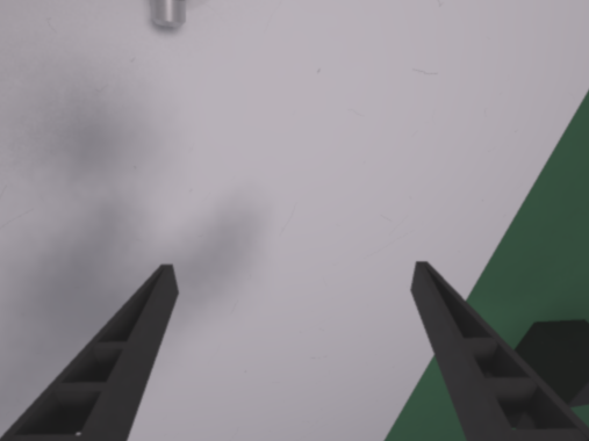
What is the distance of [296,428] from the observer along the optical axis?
430 mm

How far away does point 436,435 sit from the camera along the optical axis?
211.4cm

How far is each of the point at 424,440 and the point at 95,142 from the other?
2.432m

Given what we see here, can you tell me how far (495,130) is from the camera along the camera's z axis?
28.2 cm

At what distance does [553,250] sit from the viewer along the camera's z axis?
1.488 metres

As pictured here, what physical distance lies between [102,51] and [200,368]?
26.0cm

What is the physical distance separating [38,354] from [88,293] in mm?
69

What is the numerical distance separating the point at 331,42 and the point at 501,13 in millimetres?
113

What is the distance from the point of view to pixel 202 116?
220 mm

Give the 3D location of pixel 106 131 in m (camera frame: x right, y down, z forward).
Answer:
(-0.105, -0.050, 0.210)

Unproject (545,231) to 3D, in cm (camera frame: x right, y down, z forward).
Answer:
(94.2, 4.1, 141.2)

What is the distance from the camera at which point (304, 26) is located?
0.686ft

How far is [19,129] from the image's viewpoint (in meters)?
0.198

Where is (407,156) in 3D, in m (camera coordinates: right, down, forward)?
(0.082, -0.047, 0.273)

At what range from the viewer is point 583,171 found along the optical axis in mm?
1294

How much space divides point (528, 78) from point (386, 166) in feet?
0.381

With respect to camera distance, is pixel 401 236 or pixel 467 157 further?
pixel 401 236

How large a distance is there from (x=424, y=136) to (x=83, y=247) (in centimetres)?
24.4

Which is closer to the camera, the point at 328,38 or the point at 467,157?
the point at 328,38

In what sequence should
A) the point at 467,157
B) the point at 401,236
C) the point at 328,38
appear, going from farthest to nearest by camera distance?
1. the point at 401,236
2. the point at 467,157
3. the point at 328,38

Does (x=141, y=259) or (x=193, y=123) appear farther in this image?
(x=141, y=259)

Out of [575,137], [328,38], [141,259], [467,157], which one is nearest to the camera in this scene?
[328,38]

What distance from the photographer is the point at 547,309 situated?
1.714 m
